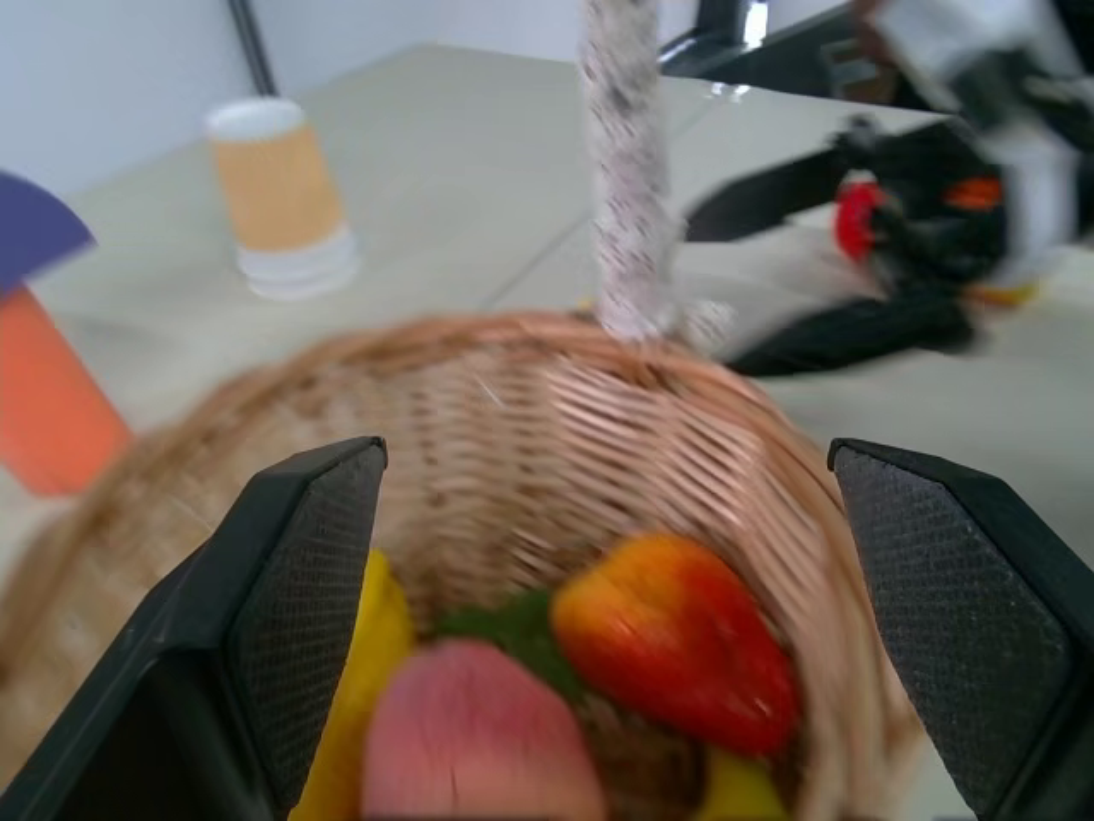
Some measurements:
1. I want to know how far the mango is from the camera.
17.7cm
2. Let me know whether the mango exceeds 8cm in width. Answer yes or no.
no
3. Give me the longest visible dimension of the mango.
6.7cm
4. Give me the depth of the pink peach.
15.1cm
